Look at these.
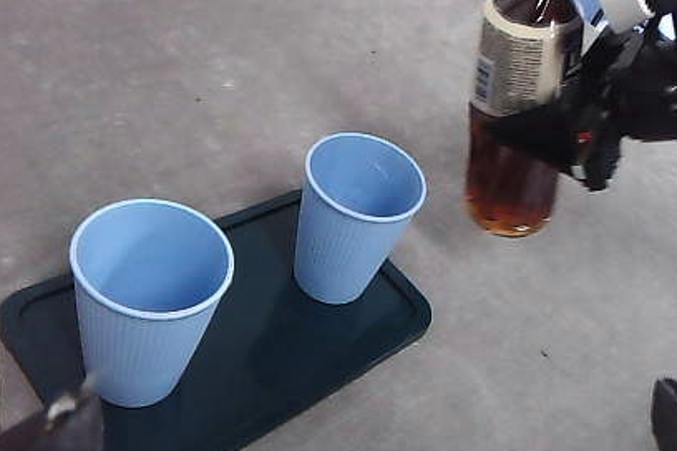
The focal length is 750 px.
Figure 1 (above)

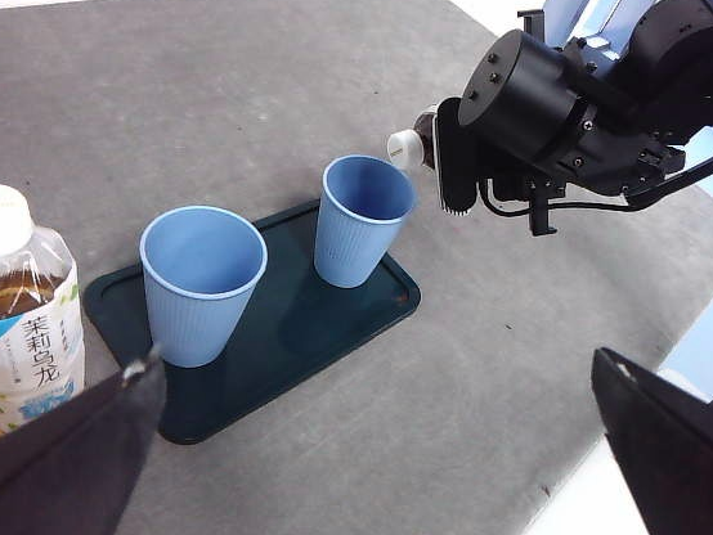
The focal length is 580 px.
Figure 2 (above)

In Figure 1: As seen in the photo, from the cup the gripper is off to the right.
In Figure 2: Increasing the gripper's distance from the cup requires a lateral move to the right.
